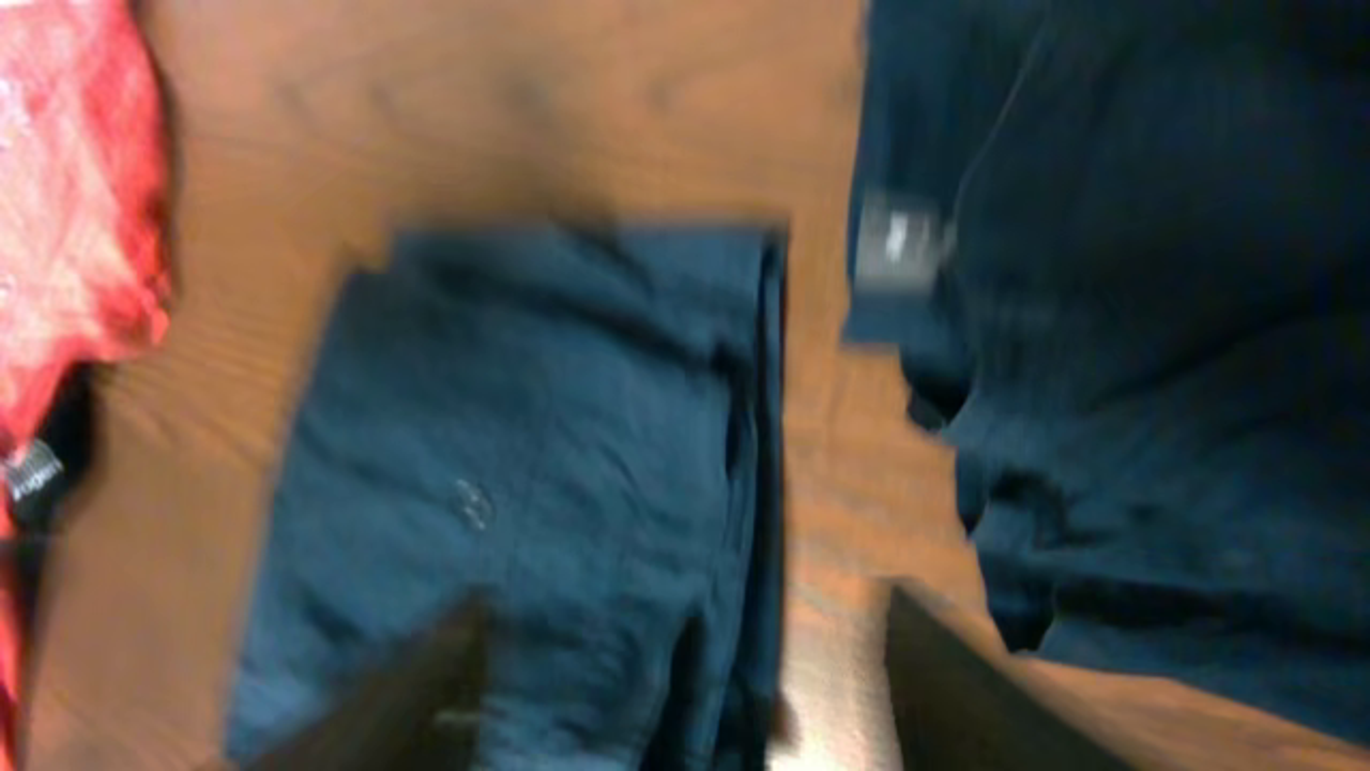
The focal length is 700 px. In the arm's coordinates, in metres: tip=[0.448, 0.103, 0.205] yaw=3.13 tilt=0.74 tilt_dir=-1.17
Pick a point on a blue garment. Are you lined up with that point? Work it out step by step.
Blue garment: pixel (536, 448)
Spot straight below the gripper: (857, 579)
Gap right in the image ~ -0.138 m
Gap up in the image ~ 0.056 m
Image right, in the arm's axes = (cos(yaw), sin(yaw)) = (cos(3.13), sin(3.13)) = (-1.000, 0.012)
Image up, in the arm's axes = (-sin(yaw), cos(yaw)) = (-0.012, -1.000)
Move = gap right * image right + gap up * image up = -0.138 * (-1.000, 0.012) + 0.056 * (-0.012, -1.000) = (0.137, -0.058) m
Goal = tip + move = (0.448, 0.103) + (0.137, -0.058) = (0.585, 0.045) m
Distance to move = sqrt(0.137**2 + (-0.058)**2) = 0.149 m
Lined up (within 0.02 m)? 0.149 >= 0.02, so no
